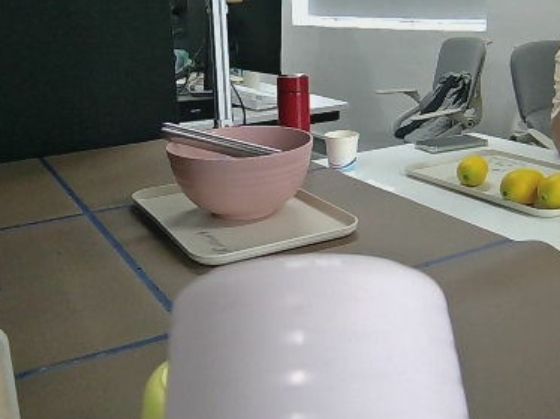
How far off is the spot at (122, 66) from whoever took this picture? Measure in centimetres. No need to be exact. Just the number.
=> 136
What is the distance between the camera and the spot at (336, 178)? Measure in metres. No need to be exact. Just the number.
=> 1.09
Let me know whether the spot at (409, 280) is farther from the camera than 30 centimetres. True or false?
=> false
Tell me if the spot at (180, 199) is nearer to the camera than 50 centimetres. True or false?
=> false
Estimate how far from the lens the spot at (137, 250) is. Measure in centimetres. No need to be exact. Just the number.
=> 83
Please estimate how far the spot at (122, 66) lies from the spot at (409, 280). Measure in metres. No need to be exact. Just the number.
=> 1.31
